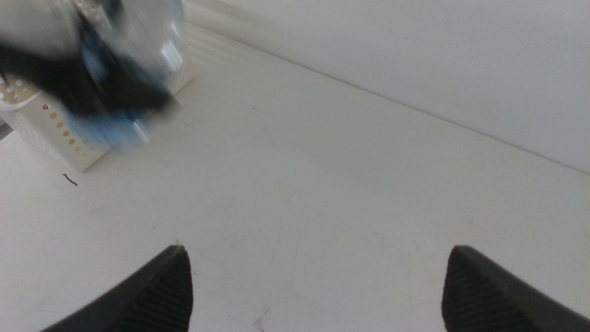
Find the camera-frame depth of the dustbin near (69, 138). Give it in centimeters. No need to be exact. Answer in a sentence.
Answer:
The z-distance from the camera to the dustbin near (69, 138) is 52 cm.
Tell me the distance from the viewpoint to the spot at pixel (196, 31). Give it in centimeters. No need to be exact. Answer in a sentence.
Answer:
The spot at pixel (196, 31) appears at a camera distance of 75 cm.
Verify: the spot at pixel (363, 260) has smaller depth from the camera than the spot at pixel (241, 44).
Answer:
Yes.
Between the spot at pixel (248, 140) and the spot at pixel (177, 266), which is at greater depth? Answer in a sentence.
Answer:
Given the spot at pixel (248, 140) and the spot at pixel (177, 266), the farther one from the lens is the spot at pixel (248, 140).
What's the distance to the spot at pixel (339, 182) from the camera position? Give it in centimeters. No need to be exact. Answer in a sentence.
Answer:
The photo places the spot at pixel (339, 182) at a depth of 55 cm.
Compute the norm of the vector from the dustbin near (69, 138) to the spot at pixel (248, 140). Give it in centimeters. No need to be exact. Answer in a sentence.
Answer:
The segment joining the dustbin near (69, 138) and the spot at pixel (248, 140) has a length of 23 cm.
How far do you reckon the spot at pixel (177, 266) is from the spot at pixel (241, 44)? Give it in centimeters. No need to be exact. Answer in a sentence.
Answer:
In the real scene, the spot at pixel (177, 266) and the spot at pixel (241, 44) are separated by 66 cm, point to point.
